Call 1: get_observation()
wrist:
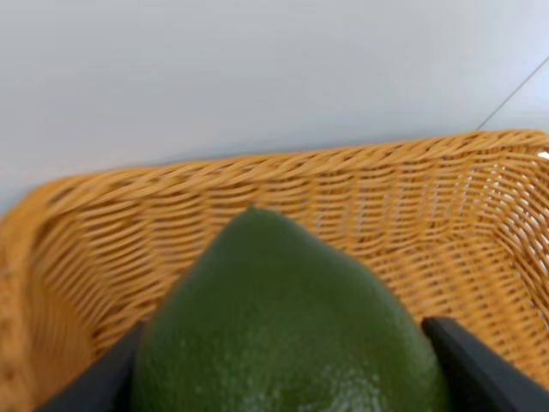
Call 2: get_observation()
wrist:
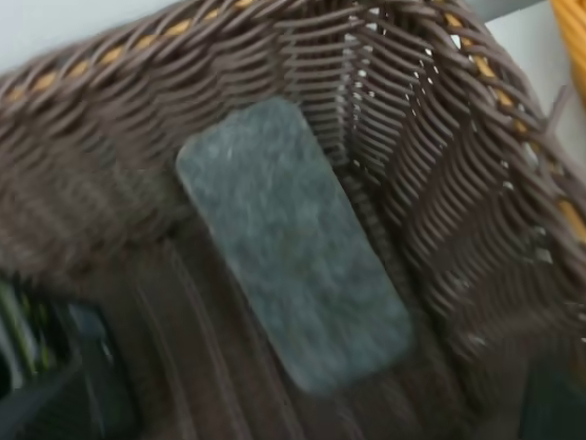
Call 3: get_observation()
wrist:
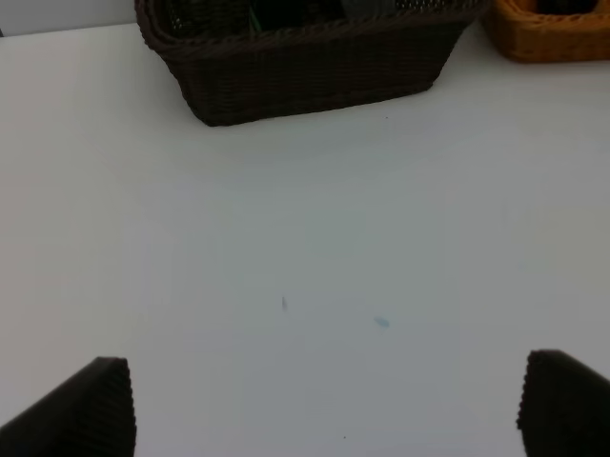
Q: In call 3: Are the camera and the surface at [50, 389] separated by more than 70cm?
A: nope
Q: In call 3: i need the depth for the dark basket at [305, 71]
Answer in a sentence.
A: It's roughly 50.8cm from the lens.
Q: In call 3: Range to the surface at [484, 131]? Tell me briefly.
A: 55.7cm or so.
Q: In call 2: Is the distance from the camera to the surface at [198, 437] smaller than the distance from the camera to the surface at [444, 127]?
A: nope
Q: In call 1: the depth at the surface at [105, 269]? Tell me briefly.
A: About 23.1cm.
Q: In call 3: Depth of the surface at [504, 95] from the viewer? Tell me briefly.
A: 59.0cm.
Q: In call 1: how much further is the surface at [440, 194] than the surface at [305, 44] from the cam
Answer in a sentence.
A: The surface at [440, 194] is farther by 7.5cm.
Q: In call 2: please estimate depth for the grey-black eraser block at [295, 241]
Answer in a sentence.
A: The depth is 27.1cm.
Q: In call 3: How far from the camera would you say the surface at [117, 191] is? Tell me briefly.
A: 49.1cm from the camera.
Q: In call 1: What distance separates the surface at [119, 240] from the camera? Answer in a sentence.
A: I'd say 22.6cm.
